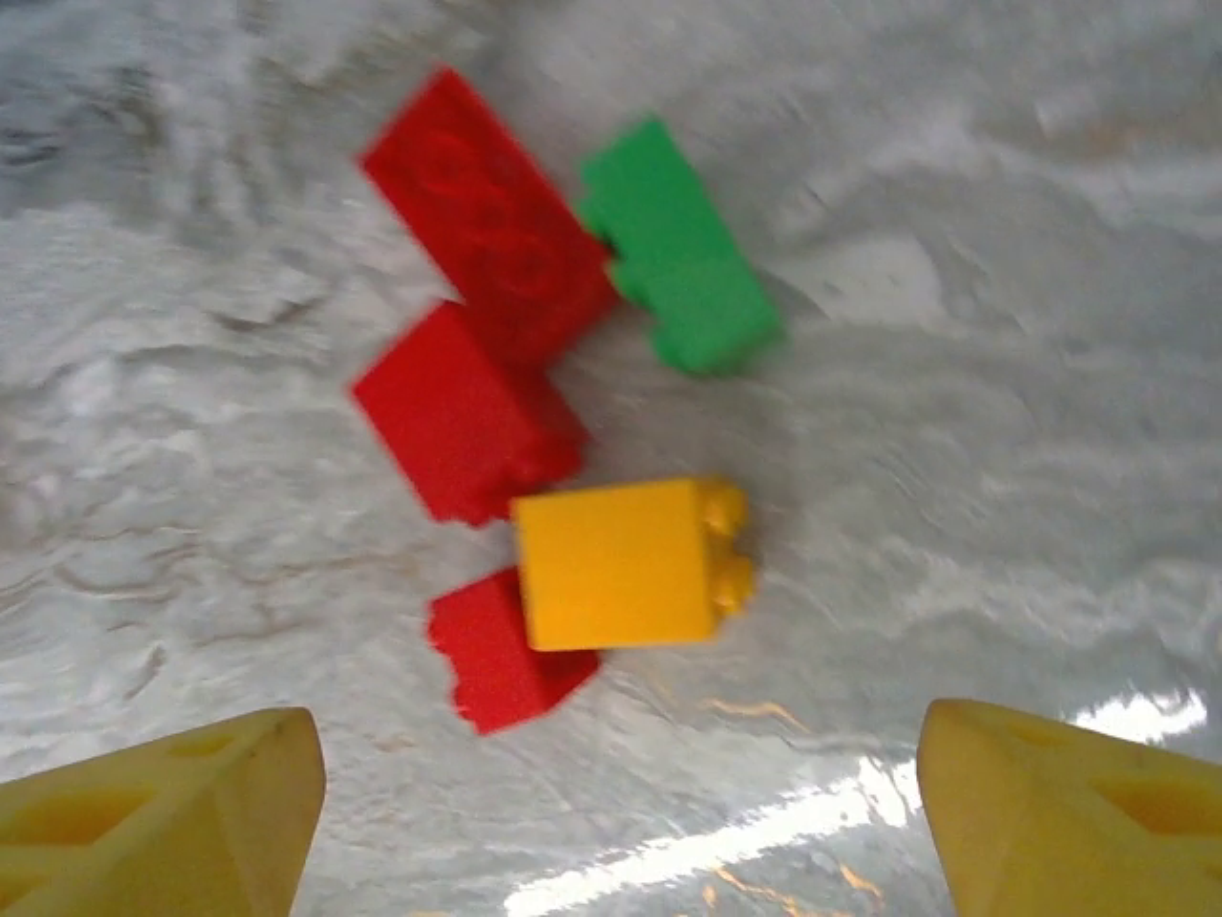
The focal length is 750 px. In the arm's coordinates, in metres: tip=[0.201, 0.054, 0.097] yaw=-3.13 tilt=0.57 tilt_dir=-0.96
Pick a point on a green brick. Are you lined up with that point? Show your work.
Green brick: at (671, 245)
Going straight down, the gripper lands at: (744, 619)
Offset right in the picture ≈ -0.006 m
Offset up in the picture ≈ 0.077 m
Picture right, in the arm's axes = (cos(yaw), sin(yaw)) = (cos(-3.13), sin(-3.13)) = (-1.000, -0.012)
Picture up, in the arm's axes = (-sin(yaw), cos(yaw)) = (0.012, -1.000)
Move = offset right · picture right + offset up · picture up = -0.006 · (-1.000, -0.012) + 0.077 · (0.012, -1.000) = (0.007, -0.077) m
Target = tip + move = (0.201, 0.054) + (0.007, -0.077) = (0.208, -0.023) m
Length of the move = √(0.007² + (-0.077)²) = 0.077 m
Lined up (within 0.02 m)? 0.077 ≥ 0.02, so no
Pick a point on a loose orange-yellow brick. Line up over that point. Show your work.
Loose orange-yellow brick: at (631, 564)
Going straight down, the gripper lands at: (744, 619)
Offset right in the picture ≈ -0.017 m
Offset up in the picture ≈ 0.016 m
Picture right, in the arm's axes = (cos(yaw), sin(yaw)) = (cos(-3.13), sin(-3.13)) = (-1.000, -0.012)
Picture up, in the arm's axes = (-sin(yaw), cos(yaw)) = (0.012, -1.000)
Move = offset right · picture right + offset up · picture up = -0.017 · (-1.000, -0.012) + 0.016 · (0.012, -1.000) = (0.017, -0.016) m
Target = tip + move = (0.201, 0.054) + (0.017, -0.016) = (0.218, 0.038) m
Length of the move = √(0.017² + (-0.016)²) = 0.023 m
Lined up already (within 0.02 m)? 0.023 ≥ 0.02, so no
